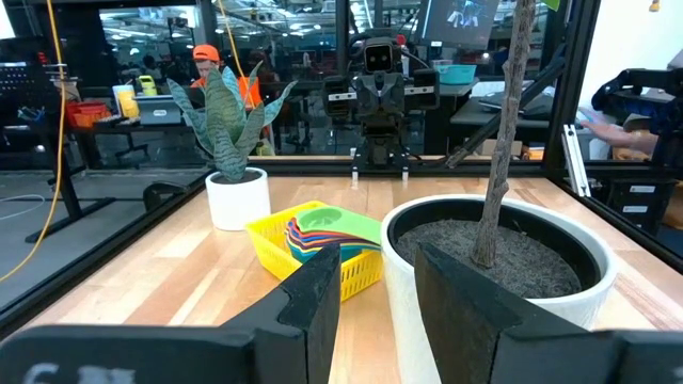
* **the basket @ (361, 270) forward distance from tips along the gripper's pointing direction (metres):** 0.220
